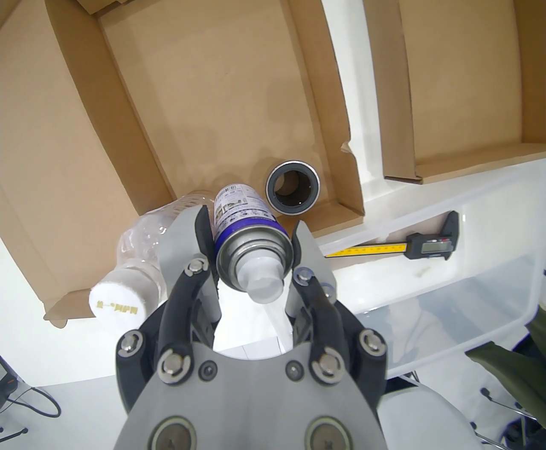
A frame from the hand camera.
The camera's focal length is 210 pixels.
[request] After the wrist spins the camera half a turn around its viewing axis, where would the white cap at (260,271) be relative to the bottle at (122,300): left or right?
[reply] left
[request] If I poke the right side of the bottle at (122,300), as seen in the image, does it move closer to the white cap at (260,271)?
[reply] no
